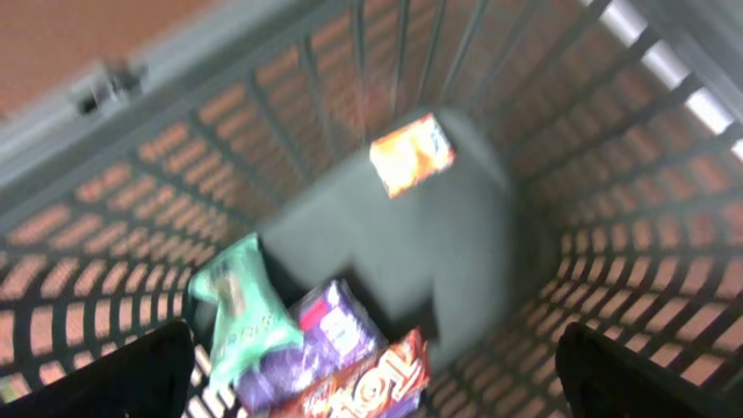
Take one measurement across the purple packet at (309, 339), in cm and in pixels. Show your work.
Physical size ≈ 12.5 cm
Opposite edges: (238, 379), (363, 310)
Apparent size = sqrt((363 - 238)^2 + (379 - 310)^2) = 143 px
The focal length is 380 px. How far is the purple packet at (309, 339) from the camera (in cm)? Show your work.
Depth = focal length * physical size / apparent size = 380 * 12.5 / 143 = 33.2 cm
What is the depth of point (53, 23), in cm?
40.3
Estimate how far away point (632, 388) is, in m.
0.068
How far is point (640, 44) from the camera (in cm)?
21.4
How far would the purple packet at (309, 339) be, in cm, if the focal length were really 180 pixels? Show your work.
Depth = focal length * physical size / apparent size = 180 * 12.5 / 143 = 15.7 cm
